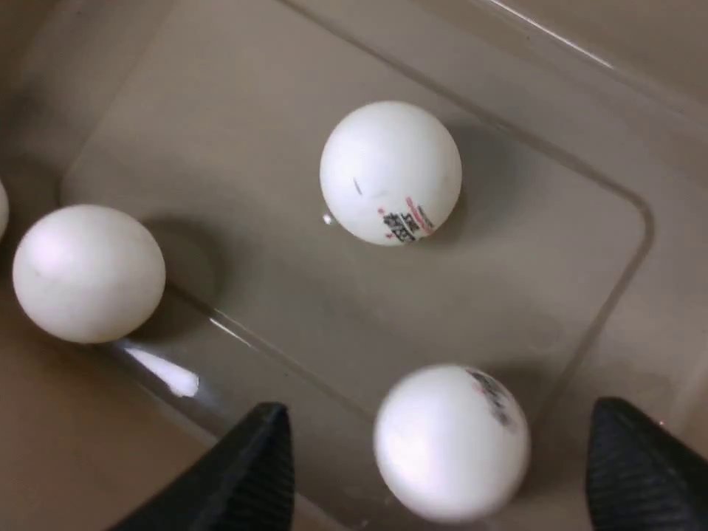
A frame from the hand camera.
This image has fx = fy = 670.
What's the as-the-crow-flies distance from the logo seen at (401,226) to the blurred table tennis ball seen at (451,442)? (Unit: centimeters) I get 6.0 centimeters.
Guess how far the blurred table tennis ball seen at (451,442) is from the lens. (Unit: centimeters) It's 15.3 centimeters away.
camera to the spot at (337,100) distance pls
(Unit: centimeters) The spot at (337,100) sits about 21.3 centimeters away.
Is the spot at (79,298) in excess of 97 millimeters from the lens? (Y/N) Y
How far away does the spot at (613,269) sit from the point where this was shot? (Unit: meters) Close to 0.189 meters.
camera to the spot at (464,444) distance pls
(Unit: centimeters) About 15.2 centimeters from the camera.
